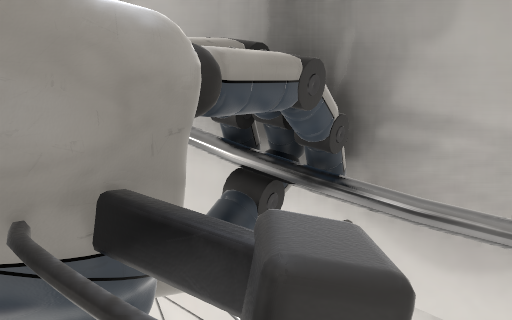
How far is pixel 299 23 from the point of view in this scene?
0.600 ft

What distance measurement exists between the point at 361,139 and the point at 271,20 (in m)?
0.063

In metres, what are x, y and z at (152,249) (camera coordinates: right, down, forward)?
(-0.017, 0.015, 0.075)

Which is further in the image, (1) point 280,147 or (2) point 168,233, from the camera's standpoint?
(1) point 280,147

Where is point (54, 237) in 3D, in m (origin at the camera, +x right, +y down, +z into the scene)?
(-0.035, 0.014, 0.080)

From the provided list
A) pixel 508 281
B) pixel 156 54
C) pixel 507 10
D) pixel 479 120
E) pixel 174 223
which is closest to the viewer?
pixel 174 223

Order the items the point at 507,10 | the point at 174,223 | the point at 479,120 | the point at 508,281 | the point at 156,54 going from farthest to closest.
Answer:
the point at 508,281, the point at 479,120, the point at 507,10, the point at 156,54, the point at 174,223

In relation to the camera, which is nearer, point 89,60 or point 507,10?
point 89,60

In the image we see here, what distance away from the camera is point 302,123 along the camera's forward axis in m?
0.161

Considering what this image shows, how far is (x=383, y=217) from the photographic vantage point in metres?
0.209

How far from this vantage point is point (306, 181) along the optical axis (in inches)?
6.91

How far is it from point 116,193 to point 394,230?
156mm

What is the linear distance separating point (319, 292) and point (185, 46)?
0.068 metres

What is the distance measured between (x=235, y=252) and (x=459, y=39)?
12.1 centimetres

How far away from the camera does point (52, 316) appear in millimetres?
90

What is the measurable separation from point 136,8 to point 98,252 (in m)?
0.052

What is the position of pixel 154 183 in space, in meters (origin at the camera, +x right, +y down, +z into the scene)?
(-0.021, 0.005, 0.094)

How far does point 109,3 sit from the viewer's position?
3.79 inches

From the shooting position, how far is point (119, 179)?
86 mm

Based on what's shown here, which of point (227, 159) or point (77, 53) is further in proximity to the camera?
point (227, 159)

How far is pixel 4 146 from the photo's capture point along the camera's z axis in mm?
76

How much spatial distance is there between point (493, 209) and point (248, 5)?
0.418ft

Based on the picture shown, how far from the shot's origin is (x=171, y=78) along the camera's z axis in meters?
0.094
